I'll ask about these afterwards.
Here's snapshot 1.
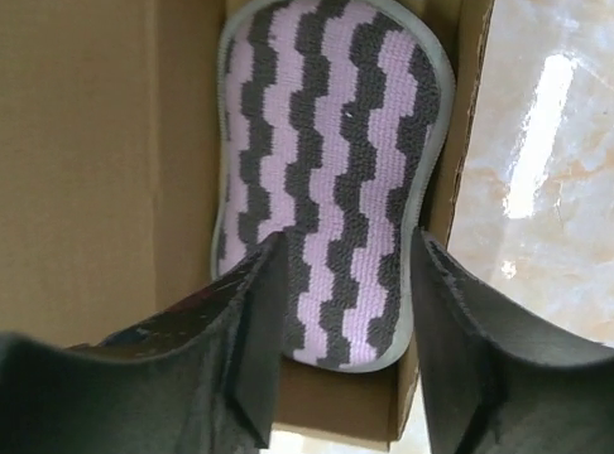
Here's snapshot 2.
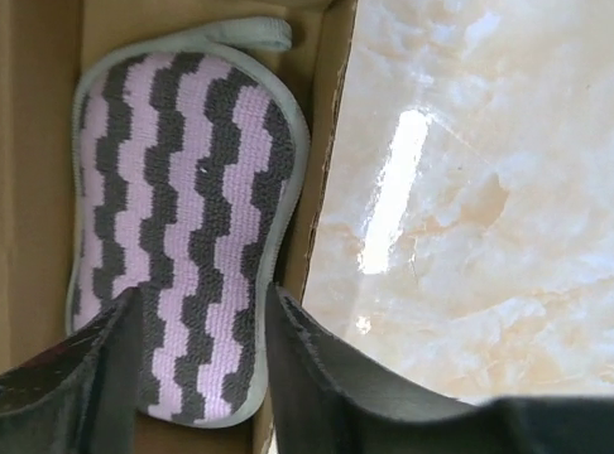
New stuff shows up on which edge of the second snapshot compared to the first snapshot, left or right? Right
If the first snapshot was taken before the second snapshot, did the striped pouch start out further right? Yes
